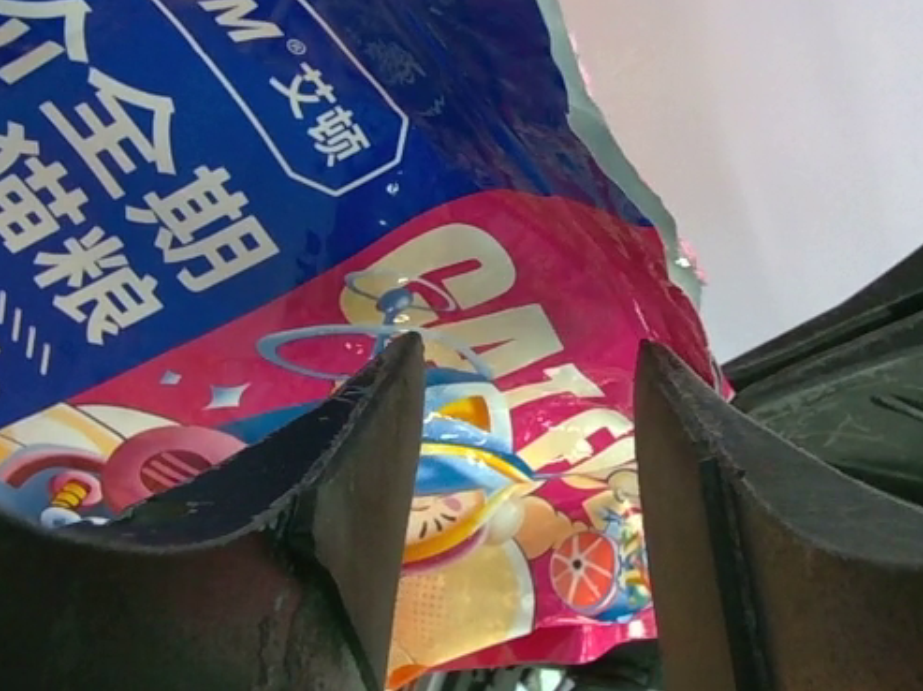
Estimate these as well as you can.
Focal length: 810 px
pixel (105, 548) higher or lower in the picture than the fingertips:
lower
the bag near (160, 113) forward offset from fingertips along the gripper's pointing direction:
1.7 centimeters
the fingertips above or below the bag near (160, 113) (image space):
below
